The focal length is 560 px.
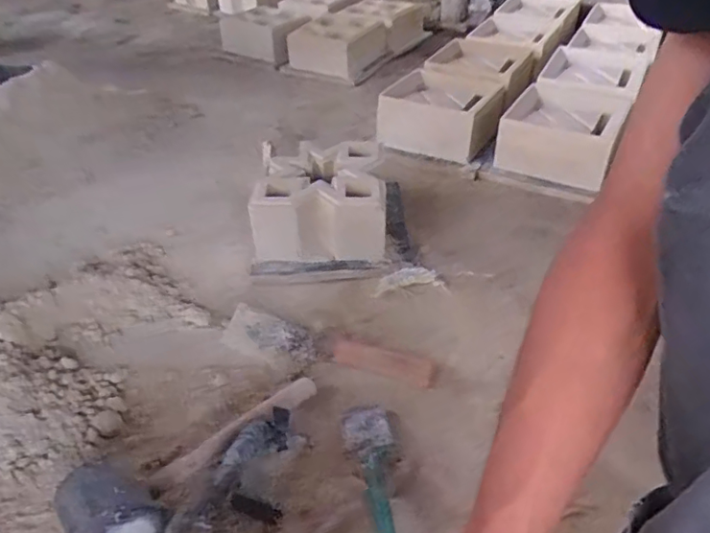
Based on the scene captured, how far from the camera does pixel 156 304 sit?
31.23 inches

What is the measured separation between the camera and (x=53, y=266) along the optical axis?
89.4 cm

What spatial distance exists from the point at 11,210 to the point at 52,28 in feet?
3.083

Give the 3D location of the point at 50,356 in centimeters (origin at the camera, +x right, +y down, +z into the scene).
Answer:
(-38.9, 11.5, 71.7)

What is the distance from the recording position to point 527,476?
326mm

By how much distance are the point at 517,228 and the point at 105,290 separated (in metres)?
0.664

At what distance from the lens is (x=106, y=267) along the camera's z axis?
837 mm

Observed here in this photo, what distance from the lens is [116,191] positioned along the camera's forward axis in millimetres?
1057

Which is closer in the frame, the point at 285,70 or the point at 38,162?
the point at 38,162

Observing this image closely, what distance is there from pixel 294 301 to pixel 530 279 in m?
0.359

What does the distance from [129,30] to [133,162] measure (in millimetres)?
992

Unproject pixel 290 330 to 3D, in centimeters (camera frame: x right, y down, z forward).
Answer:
(-8.7, 8.6, 75.5)

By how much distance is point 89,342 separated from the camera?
75.1 cm

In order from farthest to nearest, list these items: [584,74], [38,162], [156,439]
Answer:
[584,74]
[38,162]
[156,439]

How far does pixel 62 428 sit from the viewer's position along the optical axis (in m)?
0.621

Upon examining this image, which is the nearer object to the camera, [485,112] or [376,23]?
[485,112]

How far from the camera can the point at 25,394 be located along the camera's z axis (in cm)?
64.4

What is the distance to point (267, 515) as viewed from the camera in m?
0.559

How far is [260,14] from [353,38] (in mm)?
288

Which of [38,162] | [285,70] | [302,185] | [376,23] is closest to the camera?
[302,185]

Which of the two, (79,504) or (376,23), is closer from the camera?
(79,504)

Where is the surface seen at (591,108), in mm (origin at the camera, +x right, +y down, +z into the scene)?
(471, -314, 1118)

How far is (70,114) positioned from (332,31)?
889 mm
